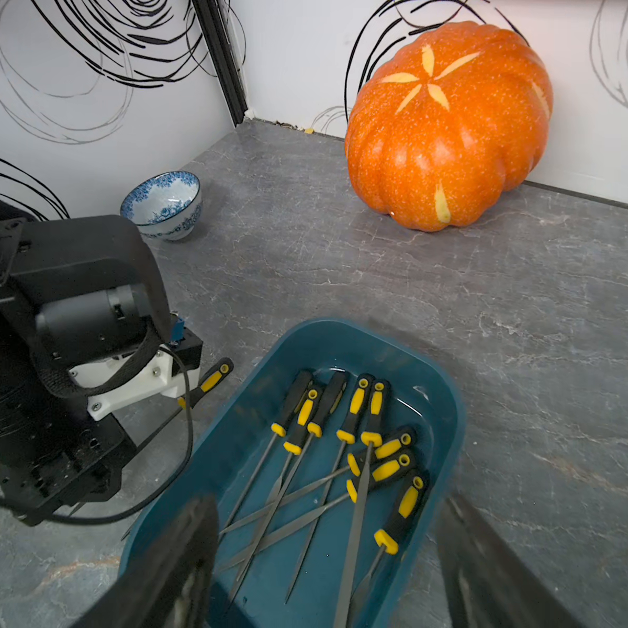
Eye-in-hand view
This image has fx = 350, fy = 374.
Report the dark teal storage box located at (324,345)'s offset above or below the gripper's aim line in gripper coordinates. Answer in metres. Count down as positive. 0.088
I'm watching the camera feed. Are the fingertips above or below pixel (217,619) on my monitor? above
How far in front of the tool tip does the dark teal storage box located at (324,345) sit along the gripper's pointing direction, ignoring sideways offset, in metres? 0.225
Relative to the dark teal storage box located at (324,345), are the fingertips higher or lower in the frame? lower
